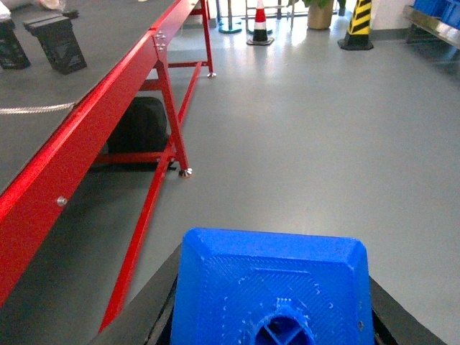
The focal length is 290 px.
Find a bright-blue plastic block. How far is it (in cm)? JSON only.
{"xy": [269, 288], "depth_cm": 6.1}
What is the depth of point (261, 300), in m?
0.060
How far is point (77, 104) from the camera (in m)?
0.683
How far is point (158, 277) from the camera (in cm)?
7.7
